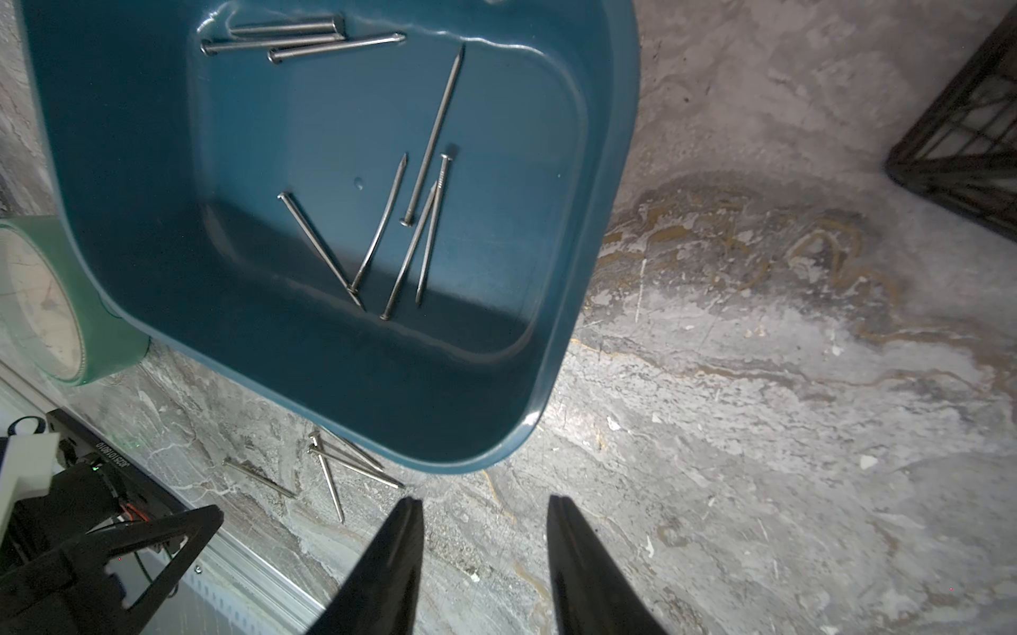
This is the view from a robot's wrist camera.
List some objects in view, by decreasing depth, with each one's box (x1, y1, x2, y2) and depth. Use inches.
- blue plastic bin: [20, 0, 639, 473]; 9.5 in
- metal nail: [201, 33, 344, 57]; 8.5 in
- metal nail: [267, 33, 406, 64]; 8.0 in
- metal nail: [229, 16, 344, 38]; 7.4 in

